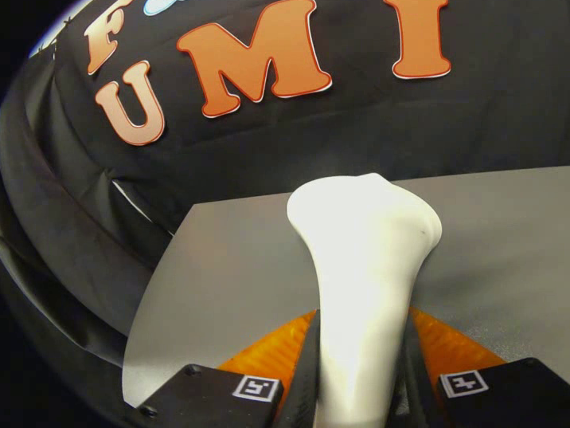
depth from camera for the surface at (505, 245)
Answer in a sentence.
Looking through the camera, the surface at (505, 245) is about 12.5 cm away.
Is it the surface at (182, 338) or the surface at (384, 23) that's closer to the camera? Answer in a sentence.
For the surface at (182, 338) versus the surface at (384, 23), closer to the camera is the surface at (182, 338).
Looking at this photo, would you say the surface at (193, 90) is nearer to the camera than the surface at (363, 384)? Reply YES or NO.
NO
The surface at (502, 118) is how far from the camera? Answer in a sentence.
Relative to the camera, the surface at (502, 118) sits at a depth of 53.1 cm.
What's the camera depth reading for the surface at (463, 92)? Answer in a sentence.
From the lens, the surface at (463, 92) is about 52.2 cm away.
